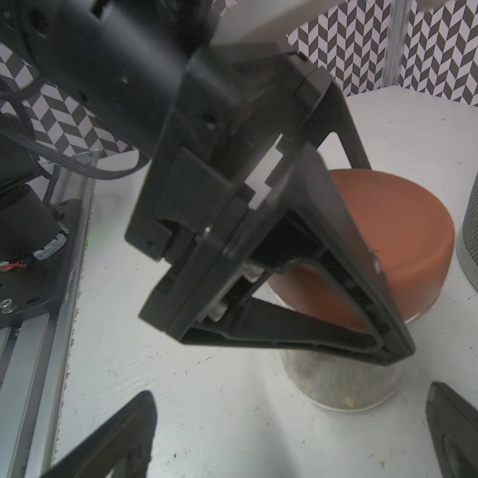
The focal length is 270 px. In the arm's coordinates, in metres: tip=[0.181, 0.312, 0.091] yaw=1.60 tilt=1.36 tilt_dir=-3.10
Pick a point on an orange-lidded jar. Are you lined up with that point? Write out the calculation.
Orange-lidded jar: pixel (406, 236)
Spot straight below the gripper: (272, 466)
Gap right in the image ~ 0.056 m
Gap up in the image ~ 0.040 m
Image right, in the arm's axes = (cos(yaw), sin(yaw)) = (cos(1.60), sin(1.60)) = (-0.029, 1.000)
Image up, in the arm's axes = (-sin(yaw), cos(yaw)) = (-1.000, -0.029)
Move = gap right * image right + gap up * image up = 0.056 * (-0.029, 1.000) + 0.040 * (-1.000, -0.029) = (-0.042, 0.055) m
New position = tip + move = (0.181, 0.312) + (-0.042, 0.055) = (0.139, 0.367) m
Distance to move = sqrt((-0.042)**2 + 0.055**2) = 0.069 m
Lined up (within 0.02 m)? 0.069 >= 0.02, so no
